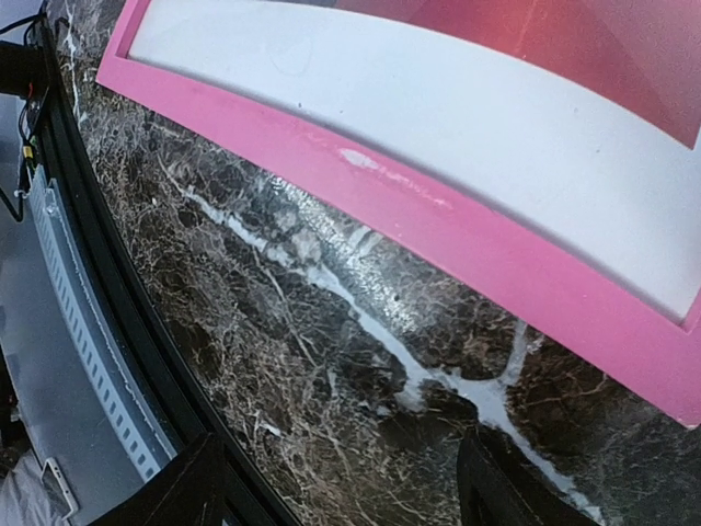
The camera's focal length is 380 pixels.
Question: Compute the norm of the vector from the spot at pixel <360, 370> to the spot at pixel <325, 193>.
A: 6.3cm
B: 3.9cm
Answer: A

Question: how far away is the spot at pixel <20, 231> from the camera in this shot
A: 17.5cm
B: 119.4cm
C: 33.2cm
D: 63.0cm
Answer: C

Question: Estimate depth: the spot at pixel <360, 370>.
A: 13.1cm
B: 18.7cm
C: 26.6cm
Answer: A

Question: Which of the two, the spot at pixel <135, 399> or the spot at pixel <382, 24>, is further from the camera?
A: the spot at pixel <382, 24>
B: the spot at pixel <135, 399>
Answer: B

